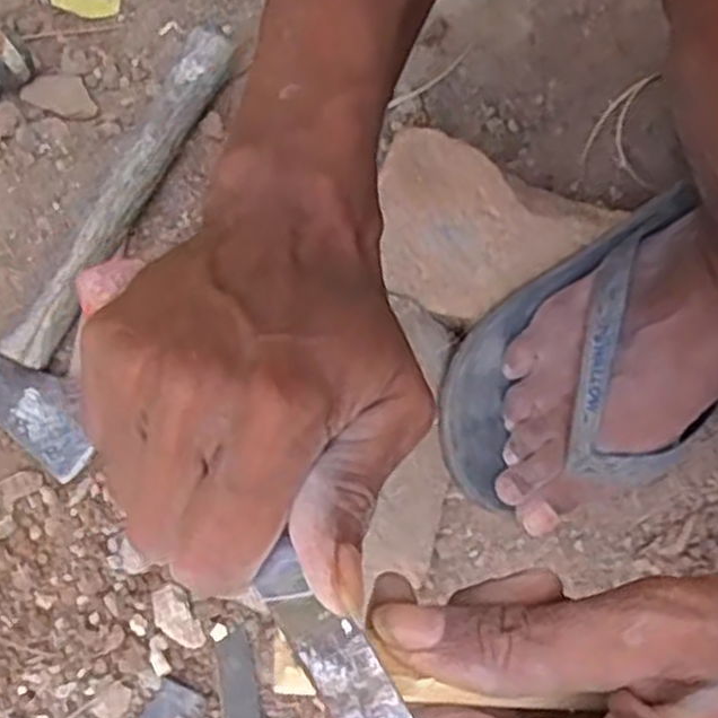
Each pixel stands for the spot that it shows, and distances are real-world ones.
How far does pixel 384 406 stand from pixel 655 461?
316mm

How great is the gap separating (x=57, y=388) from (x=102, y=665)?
165mm

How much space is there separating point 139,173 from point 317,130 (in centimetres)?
28.9

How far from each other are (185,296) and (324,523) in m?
0.076

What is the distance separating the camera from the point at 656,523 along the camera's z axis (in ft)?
1.845

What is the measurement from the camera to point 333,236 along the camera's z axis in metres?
0.268

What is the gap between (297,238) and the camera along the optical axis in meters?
0.264

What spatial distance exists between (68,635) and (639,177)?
44.9 centimetres

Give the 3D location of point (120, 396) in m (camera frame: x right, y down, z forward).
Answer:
(-0.068, 0.011, 0.236)

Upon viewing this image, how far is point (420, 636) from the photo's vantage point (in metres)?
0.221

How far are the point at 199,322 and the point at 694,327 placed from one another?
0.333m

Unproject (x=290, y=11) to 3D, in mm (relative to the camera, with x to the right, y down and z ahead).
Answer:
(-26, -121, 306)

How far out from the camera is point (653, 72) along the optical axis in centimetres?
61.1

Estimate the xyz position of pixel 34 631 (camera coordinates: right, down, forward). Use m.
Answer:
(-0.192, 0.162, 0.480)

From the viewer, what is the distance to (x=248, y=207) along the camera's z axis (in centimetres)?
27.0

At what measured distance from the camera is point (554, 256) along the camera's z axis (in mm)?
546

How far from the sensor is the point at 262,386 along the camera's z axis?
0.724ft

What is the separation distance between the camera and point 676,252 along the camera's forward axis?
508 millimetres
